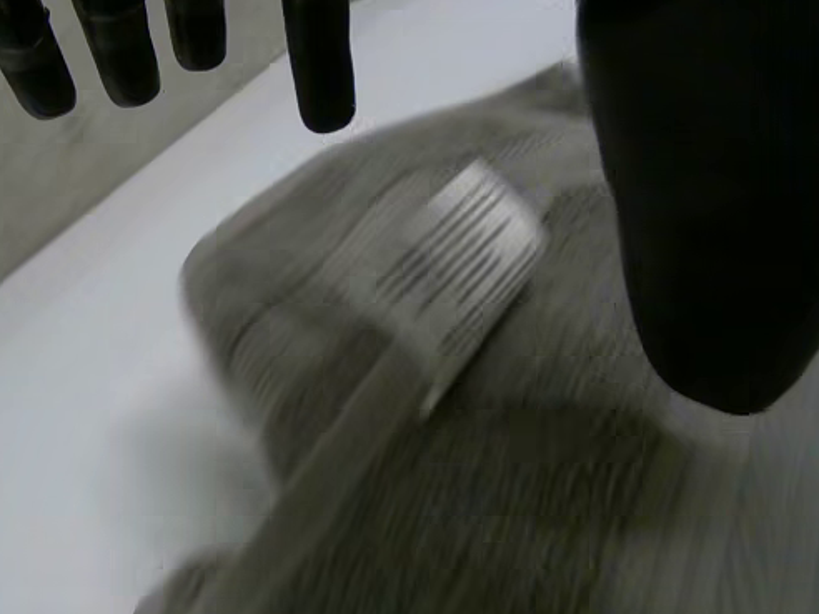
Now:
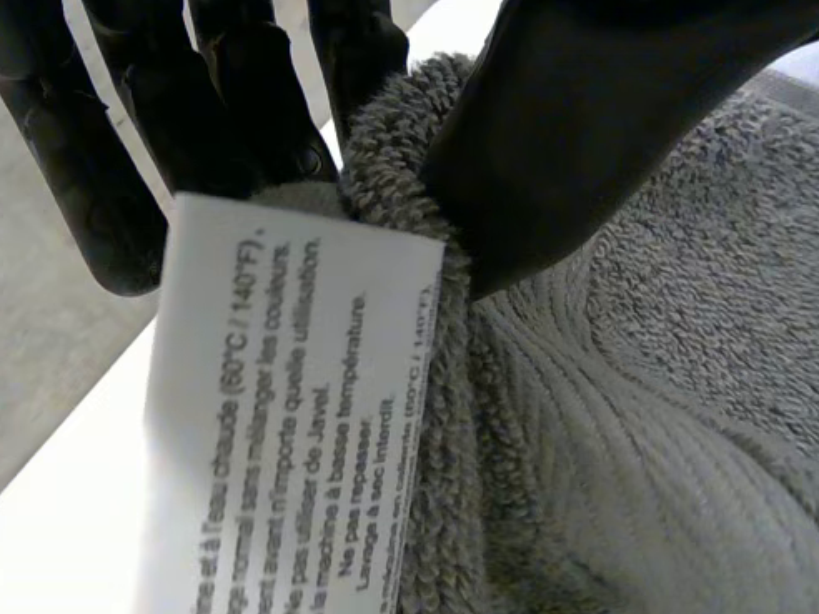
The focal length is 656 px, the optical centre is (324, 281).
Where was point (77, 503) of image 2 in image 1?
out of view
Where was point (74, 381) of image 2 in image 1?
out of view
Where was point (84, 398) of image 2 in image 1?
out of view
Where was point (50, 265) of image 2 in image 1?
out of view
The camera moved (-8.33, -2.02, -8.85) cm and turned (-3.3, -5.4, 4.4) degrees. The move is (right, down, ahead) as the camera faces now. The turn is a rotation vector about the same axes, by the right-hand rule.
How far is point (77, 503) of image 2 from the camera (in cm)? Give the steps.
Same point in image 1: out of view, so can't triangulate
Depth ≈ 52.8 cm
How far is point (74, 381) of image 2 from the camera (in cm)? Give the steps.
Same point in image 1: out of view, so can't triangulate
Depth ≈ 65.1 cm
